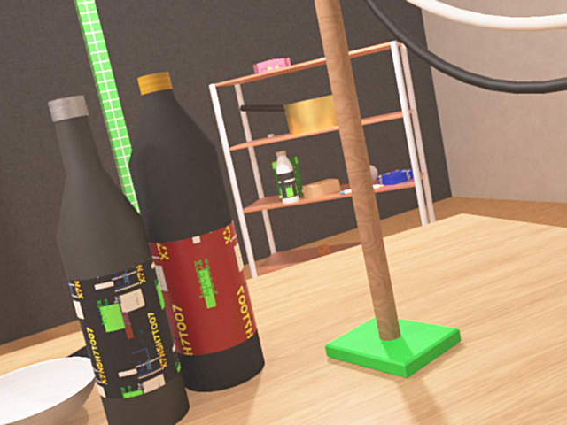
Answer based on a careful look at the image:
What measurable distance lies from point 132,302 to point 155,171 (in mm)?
122

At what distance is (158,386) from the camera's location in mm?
535

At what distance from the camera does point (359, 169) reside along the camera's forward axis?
1.850 ft

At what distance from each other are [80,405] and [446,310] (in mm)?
396

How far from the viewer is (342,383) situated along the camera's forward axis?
0.558 m

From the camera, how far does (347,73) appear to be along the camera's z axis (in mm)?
550

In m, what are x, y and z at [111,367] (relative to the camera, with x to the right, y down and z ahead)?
(-0.149, 0.134, 0.524)

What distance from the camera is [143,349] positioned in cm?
52.6

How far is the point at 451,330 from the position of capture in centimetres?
58.7

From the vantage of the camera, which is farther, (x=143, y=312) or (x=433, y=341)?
(x=433, y=341)

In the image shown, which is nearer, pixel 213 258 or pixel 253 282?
pixel 213 258

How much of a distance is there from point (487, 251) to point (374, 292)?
33.4 centimetres

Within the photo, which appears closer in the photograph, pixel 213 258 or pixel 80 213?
pixel 80 213

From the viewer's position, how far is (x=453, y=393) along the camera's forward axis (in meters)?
0.502

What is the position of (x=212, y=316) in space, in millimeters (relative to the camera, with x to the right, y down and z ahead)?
(-69, 100, 584)

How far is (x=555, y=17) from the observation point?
1.318ft

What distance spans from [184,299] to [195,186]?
0.360 feet
